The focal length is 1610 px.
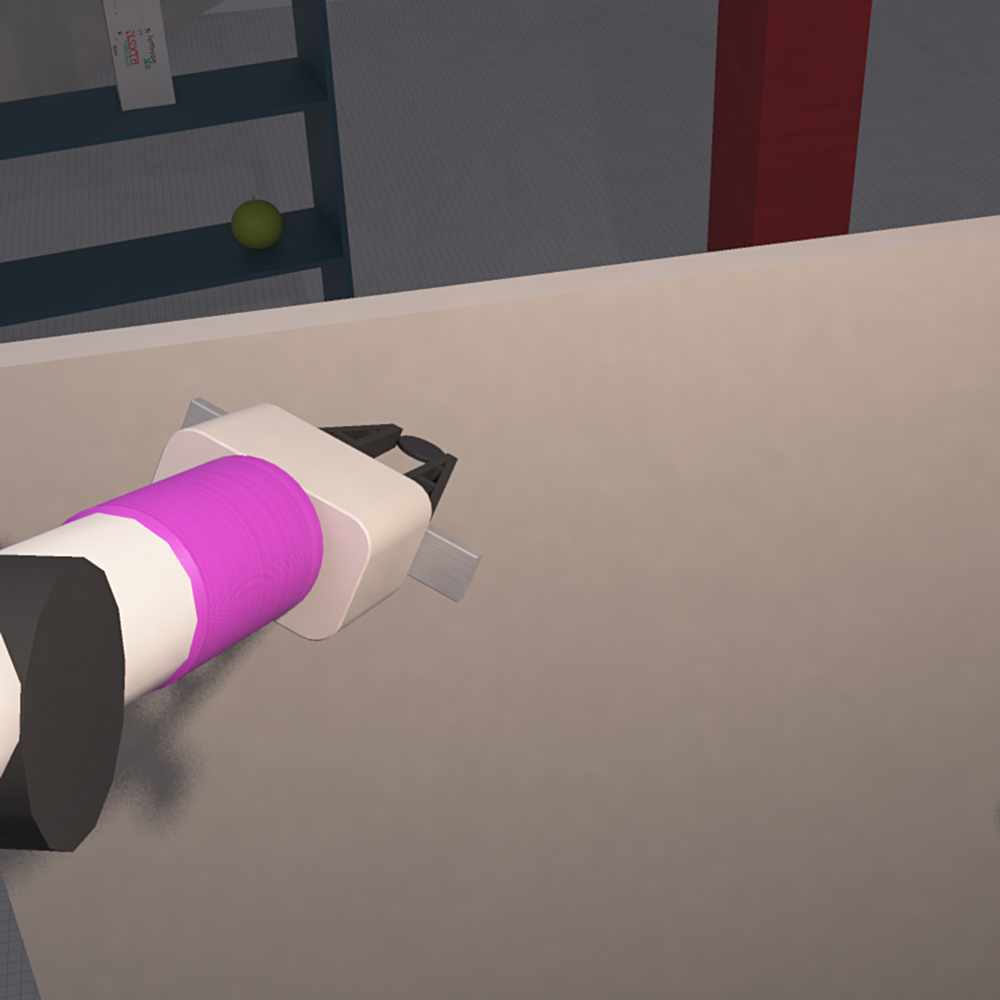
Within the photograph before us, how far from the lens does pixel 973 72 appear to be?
13.163ft

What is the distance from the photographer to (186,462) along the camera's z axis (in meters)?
0.458

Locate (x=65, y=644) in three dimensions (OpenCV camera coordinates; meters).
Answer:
(-0.085, 0.028, 0.315)

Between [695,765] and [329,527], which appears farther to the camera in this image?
[695,765]

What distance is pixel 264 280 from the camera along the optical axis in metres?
3.238

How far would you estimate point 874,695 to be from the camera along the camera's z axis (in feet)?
2.882

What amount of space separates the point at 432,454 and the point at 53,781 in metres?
0.280

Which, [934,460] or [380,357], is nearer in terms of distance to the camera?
[380,357]

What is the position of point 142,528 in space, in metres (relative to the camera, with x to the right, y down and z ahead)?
(-0.085, 0.007, 0.382)

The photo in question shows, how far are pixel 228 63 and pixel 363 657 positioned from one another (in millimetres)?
3715

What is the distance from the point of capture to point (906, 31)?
13.980 ft

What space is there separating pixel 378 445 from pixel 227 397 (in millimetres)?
152

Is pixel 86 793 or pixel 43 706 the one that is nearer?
pixel 43 706

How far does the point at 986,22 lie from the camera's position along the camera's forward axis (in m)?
4.296

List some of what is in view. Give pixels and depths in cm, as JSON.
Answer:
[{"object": "coin", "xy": [419, 448], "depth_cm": 57.4}]

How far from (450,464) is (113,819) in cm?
35.4

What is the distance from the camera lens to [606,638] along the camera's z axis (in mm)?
814

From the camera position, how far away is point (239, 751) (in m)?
0.806
